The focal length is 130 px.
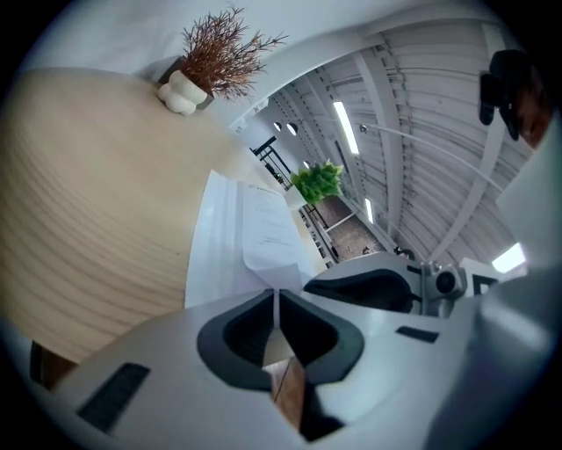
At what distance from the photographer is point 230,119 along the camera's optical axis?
1.00 m

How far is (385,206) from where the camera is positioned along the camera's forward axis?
331.0cm

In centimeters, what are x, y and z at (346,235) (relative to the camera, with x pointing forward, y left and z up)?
(410.5, -217.7, -36.4)

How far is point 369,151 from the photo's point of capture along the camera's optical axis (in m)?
2.68

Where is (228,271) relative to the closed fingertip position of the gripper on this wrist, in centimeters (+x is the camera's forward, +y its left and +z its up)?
(1.6, 6.1, 0.5)

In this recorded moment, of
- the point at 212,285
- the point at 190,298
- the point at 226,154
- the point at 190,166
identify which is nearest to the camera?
the point at 190,298

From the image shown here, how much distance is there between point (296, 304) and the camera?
7.9cm

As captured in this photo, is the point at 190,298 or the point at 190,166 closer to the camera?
the point at 190,298

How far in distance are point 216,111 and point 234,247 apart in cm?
136.1

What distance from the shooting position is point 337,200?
4407 mm

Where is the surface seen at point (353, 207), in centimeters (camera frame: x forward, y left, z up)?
(414.3, -247.1, 55.1)

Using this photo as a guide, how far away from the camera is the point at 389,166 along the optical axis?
1.99 meters

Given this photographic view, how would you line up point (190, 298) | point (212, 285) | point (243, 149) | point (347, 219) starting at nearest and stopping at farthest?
point (190, 298) < point (212, 285) < point (243, 149) < point (347, 219)

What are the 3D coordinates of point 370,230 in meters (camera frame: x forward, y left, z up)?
(3.864, -2.938, -0.217)

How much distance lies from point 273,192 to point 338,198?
15.373 ft

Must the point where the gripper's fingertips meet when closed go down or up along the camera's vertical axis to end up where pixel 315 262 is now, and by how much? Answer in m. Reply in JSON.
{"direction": "down", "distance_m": 0.095}

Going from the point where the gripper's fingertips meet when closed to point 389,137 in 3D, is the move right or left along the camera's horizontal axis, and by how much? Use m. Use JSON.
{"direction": "right", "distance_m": 1.759}

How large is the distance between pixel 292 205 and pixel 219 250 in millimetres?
476

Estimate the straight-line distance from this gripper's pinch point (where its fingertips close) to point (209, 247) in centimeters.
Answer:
8.7

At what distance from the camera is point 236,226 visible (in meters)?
0.18

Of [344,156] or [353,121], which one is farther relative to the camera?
[344,156]

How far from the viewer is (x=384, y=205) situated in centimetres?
336.8

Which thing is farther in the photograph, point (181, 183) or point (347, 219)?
point (347, 219)

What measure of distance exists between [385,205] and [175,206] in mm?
4553

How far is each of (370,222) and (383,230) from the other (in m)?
0.50

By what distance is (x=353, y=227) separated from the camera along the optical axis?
160.94 inches

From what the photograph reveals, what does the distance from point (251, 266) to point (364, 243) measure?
4641 millimetres
